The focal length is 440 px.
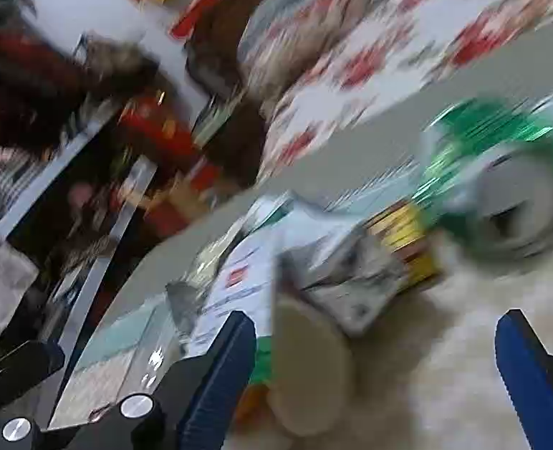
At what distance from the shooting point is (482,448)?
0.503 ft

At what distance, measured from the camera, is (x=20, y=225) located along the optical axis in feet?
4.524

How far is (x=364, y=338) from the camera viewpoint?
25.9cm

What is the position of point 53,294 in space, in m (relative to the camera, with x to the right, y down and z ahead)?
(-0.794, 0.240, 1.398)

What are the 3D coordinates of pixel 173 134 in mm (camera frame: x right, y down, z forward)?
(-538, -453, 2200)

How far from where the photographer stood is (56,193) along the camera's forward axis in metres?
1.714

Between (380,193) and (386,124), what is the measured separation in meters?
0.133

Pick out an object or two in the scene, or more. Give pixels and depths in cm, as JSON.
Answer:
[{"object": "beige round lid", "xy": [309, 369], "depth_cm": 20.7}, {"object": "green can", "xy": [503, 183], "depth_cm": 18.5}]

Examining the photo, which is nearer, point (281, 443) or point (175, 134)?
point (281, 443)

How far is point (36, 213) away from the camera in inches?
61.07

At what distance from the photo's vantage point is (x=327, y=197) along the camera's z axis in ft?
1.433

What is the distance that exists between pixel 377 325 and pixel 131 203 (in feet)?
5.687

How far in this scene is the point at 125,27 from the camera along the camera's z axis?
2219 millimetres

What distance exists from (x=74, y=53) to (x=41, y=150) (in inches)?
31.13

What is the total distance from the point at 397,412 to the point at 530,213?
12.0 cm

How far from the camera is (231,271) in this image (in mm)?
227

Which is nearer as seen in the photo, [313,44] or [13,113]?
[313,44]

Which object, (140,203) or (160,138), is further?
(160,138)
